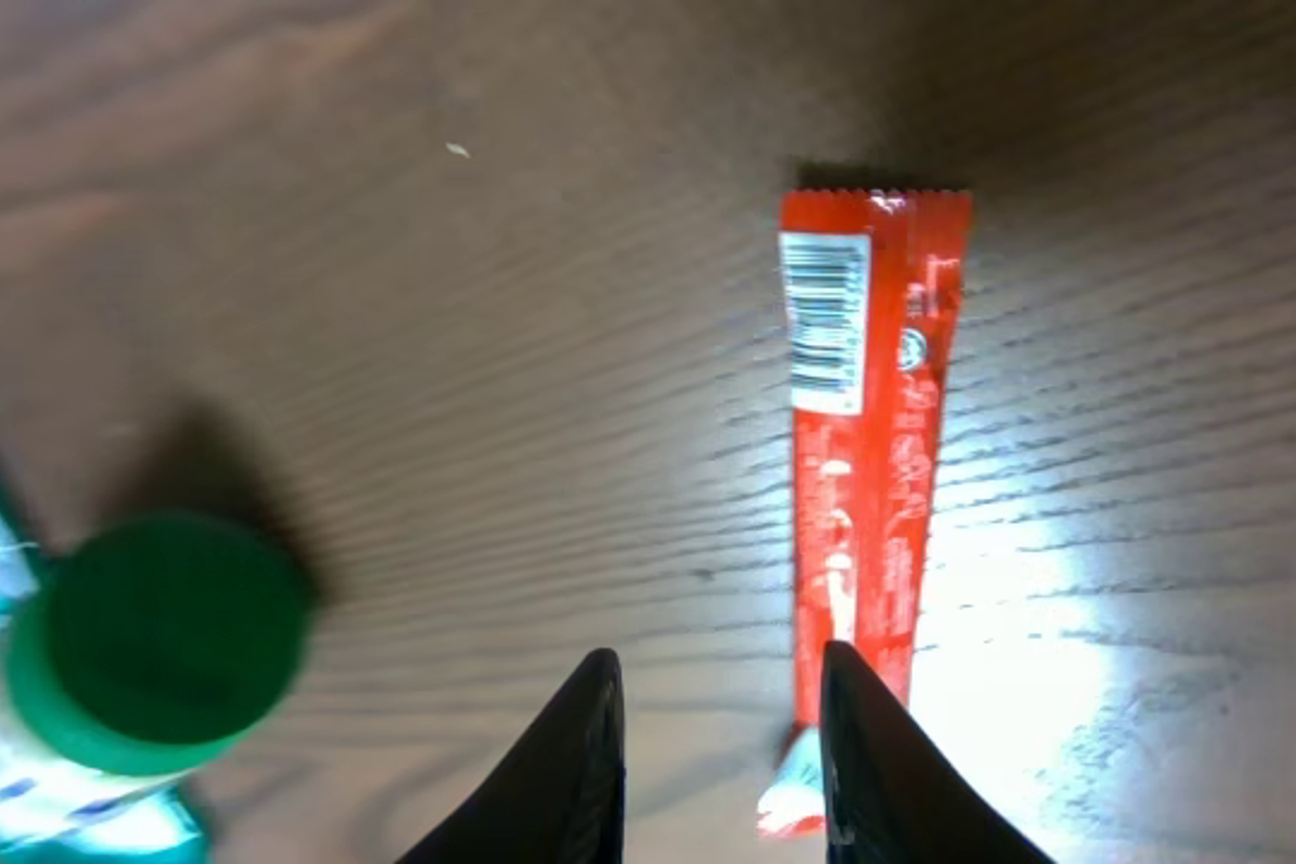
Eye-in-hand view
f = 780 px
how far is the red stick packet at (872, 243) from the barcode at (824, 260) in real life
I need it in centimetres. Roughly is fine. 1
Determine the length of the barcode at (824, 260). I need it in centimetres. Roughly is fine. 3
